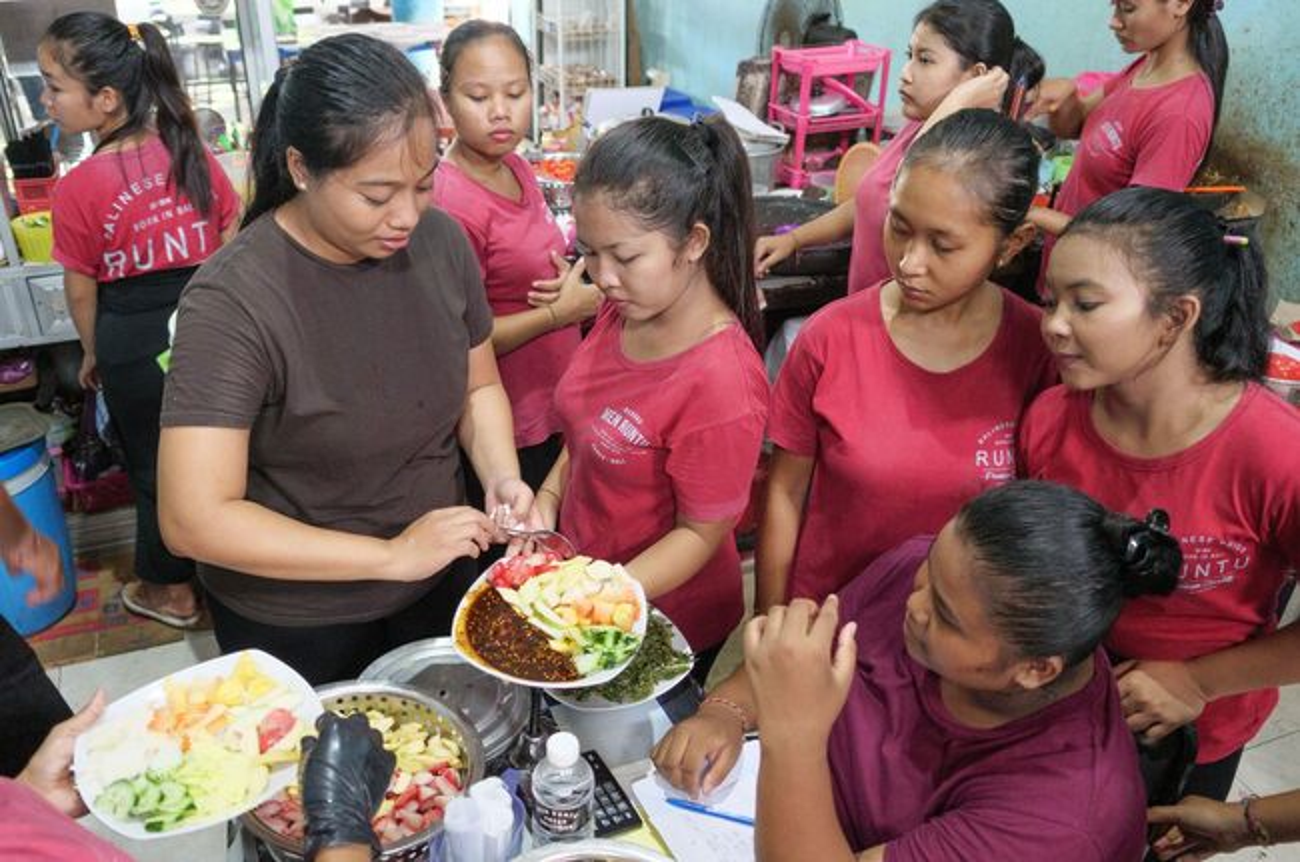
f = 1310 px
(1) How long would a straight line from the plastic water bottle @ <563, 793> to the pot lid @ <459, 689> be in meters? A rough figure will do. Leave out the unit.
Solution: 0.3
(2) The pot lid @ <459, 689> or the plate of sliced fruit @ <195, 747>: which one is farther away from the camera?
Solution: pot lid
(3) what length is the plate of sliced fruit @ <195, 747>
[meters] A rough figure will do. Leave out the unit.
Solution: 0.3
